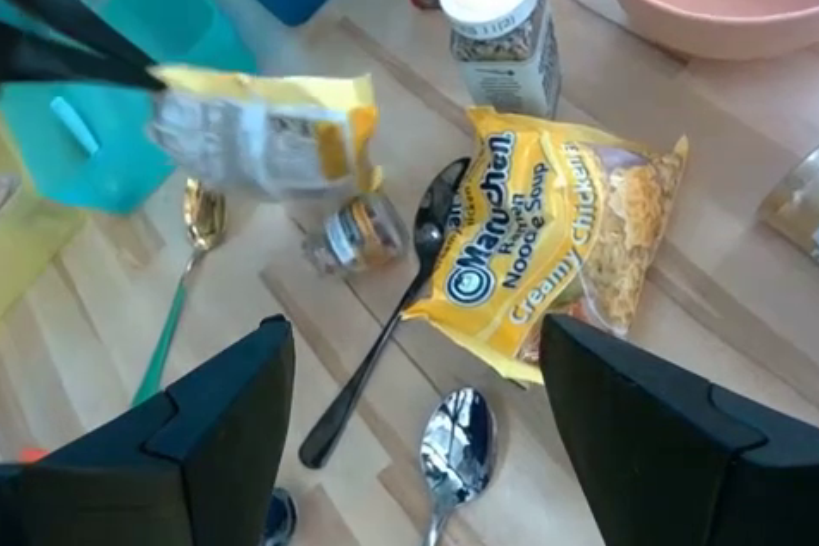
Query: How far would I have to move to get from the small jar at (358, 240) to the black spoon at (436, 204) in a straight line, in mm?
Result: 49 millimetres
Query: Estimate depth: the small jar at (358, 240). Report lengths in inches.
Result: 12.7 inches
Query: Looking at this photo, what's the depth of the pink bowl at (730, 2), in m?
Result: 0.306 metres
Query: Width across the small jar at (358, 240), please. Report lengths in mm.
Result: 41 millimetres
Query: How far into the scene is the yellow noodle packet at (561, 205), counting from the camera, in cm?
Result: 25.9 centimetres
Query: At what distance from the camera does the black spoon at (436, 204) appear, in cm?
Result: 32.3 centimetres
